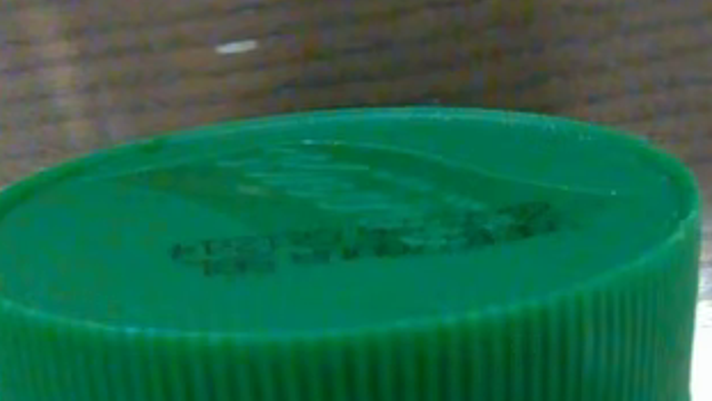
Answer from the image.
[request] Give me the depth of the spot at pixel 429,104. Answer in inches.
[reply] 4.0 inches.
[request] What's the depth to the spot at pixel 481,88? Answer in inches.
[reply] 3.9 inches.
[request] Straight-line distance, the spot at pixel 282,46 to the spot at pixel 321,108? Answer in inches.
[reply] 0.4 inches.
